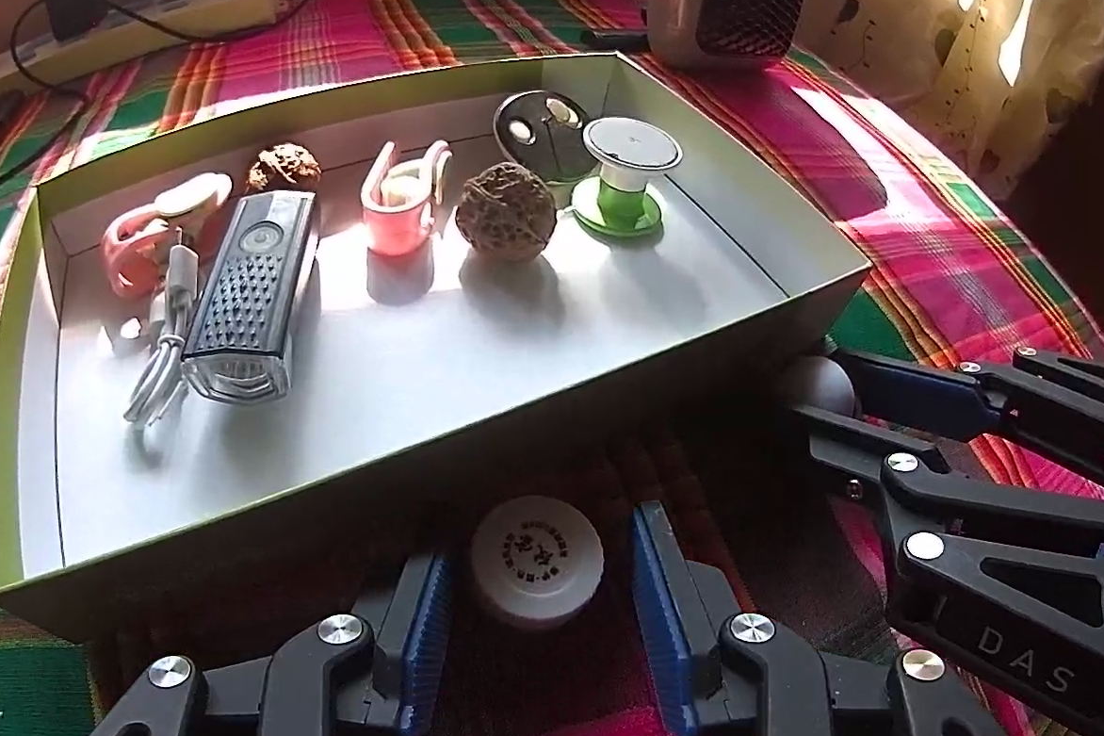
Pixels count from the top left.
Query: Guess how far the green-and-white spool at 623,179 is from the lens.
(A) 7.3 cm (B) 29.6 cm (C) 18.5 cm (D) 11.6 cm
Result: C
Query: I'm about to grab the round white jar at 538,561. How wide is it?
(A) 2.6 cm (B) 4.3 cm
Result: A
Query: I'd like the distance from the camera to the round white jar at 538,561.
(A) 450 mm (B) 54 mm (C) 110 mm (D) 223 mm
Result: C
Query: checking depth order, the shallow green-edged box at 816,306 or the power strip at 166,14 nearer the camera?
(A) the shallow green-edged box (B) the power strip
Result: A
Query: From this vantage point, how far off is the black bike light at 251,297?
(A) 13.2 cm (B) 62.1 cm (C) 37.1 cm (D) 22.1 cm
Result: A
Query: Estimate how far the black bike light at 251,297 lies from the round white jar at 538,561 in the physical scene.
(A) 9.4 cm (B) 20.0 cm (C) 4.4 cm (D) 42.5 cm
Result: A
